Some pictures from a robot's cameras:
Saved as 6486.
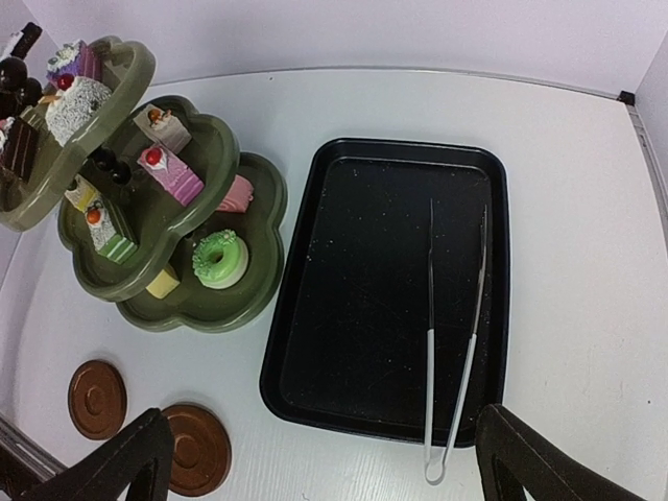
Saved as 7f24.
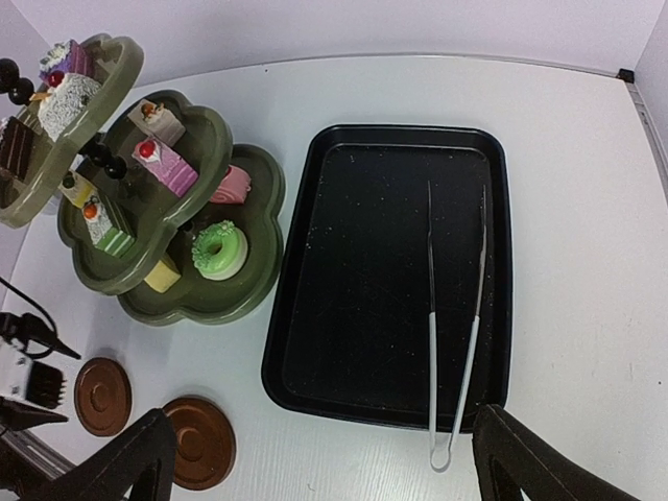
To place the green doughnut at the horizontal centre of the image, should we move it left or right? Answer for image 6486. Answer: right
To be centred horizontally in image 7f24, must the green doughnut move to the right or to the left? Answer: right
